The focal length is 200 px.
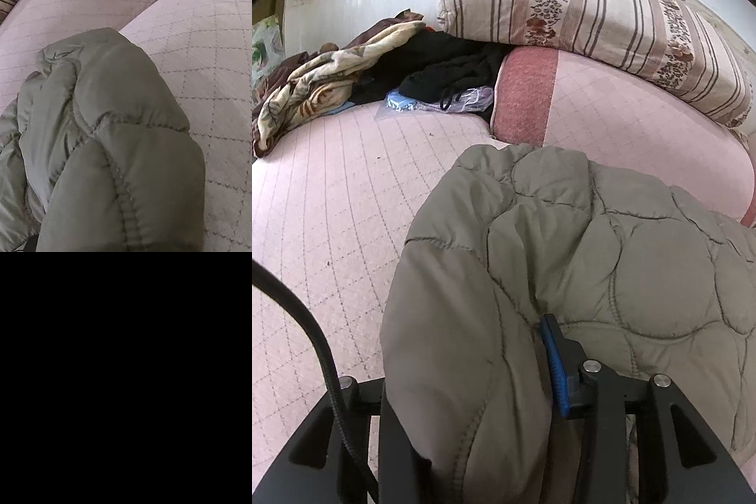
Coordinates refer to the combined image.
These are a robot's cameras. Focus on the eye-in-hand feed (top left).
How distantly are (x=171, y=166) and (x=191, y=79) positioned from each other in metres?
0.144

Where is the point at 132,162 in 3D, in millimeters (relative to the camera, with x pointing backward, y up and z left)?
(-75, -14, -3)

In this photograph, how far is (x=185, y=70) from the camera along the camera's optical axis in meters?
0.205

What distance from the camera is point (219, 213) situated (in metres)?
0.121

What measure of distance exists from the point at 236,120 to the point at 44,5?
407 millimetres

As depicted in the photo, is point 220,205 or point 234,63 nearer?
point 220,205

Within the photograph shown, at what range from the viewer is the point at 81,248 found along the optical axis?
54 mm

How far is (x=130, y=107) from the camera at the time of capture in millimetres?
92

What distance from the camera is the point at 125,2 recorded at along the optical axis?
0.350 meters

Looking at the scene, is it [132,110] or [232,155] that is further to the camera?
[232,155]

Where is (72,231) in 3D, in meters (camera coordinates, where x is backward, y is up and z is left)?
(-0.059, -0.037, 0.018)

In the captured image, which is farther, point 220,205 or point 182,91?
point 182,91

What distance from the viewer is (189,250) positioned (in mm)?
60

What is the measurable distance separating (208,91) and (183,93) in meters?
0.027

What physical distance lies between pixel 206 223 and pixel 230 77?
0.439 feet

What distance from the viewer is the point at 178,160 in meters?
0.079

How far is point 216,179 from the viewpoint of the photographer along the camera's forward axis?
134mm
